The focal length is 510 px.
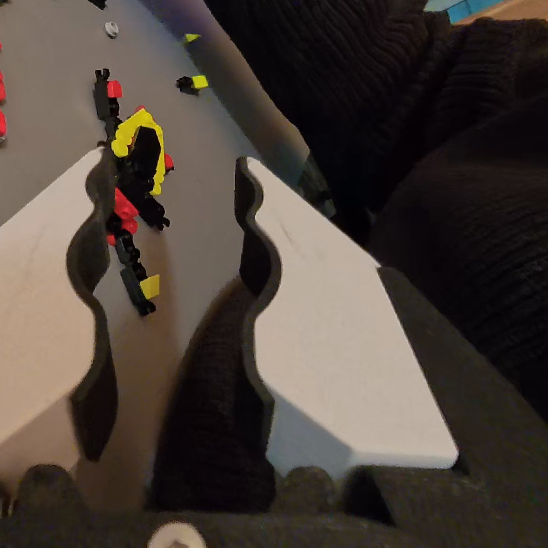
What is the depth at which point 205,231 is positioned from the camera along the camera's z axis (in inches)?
11.42

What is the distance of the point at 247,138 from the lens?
1.291ft

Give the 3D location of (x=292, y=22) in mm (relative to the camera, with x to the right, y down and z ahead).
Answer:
(9, -144, 277)

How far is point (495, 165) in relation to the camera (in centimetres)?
26.3

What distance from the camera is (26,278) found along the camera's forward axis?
84 millimetres

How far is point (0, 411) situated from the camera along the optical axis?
6.5cm

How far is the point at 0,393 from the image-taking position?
2.64 inches

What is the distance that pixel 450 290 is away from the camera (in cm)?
22.3

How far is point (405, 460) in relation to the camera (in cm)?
7.0

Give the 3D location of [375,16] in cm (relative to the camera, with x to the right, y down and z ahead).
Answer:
(5.6, -15.1, 29.1)

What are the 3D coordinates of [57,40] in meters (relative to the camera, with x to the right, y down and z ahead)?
(-0.098, -0.107, 0.205)

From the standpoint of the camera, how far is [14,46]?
0.179m
